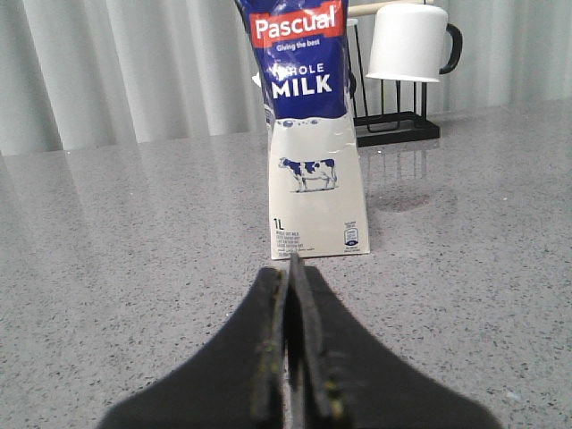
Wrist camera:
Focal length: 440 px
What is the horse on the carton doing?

It's a cow, not a horse; it's standing.

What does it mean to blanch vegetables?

Boil them briefly, then cool them quickly.

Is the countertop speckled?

Yes, it's speckled.

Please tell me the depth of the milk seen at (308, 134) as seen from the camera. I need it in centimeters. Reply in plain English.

Somewhere near 28.1 cm.

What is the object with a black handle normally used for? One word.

Drinking

